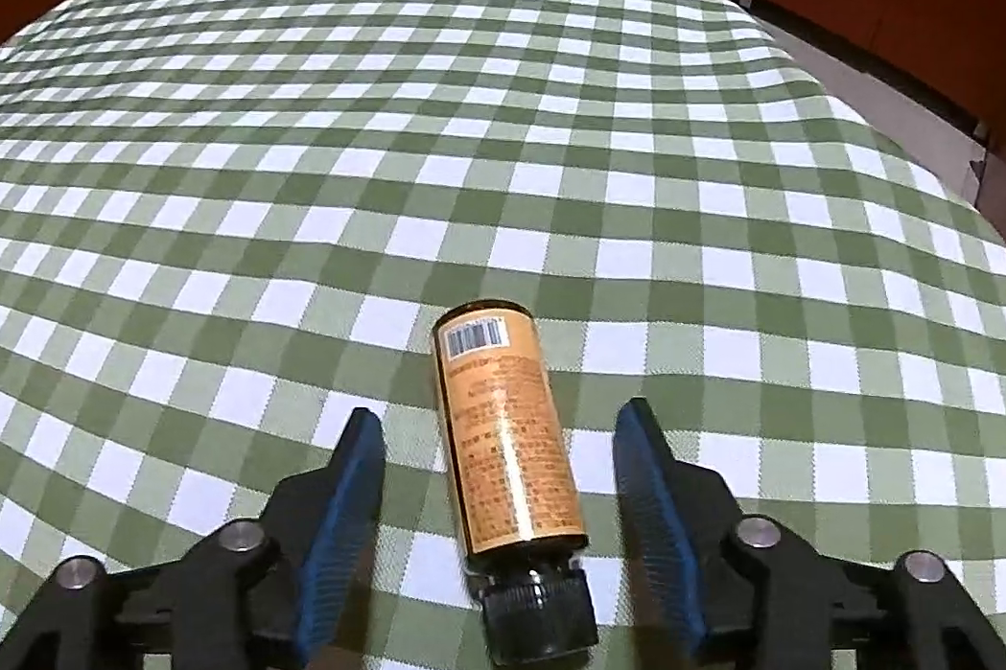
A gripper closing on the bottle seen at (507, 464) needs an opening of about 21 millimeters.
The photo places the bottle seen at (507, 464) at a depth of 101 millimeters.
